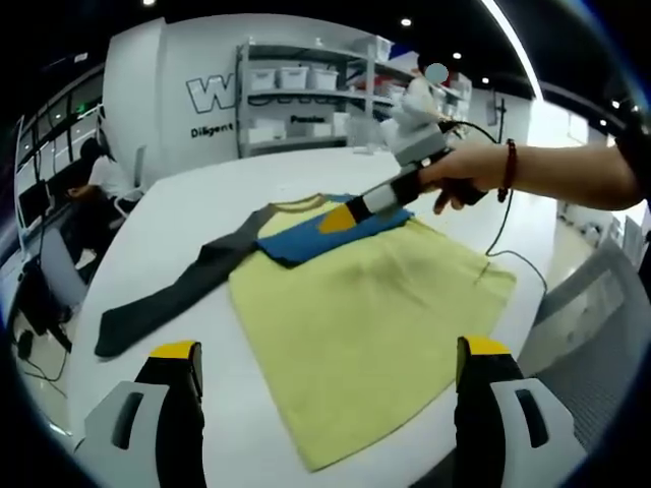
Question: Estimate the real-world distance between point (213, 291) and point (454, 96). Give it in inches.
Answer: Close to 211.8 inches.

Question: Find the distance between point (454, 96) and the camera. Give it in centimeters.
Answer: The depth is 334.8 centimeters.

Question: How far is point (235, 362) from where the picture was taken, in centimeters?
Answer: Maybe 16.7 centimeters.

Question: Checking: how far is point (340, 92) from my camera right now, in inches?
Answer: Its depth is about 77.5 inches.

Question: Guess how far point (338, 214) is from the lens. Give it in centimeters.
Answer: Around 27.0 centimeters.

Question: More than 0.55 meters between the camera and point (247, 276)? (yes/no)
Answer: No

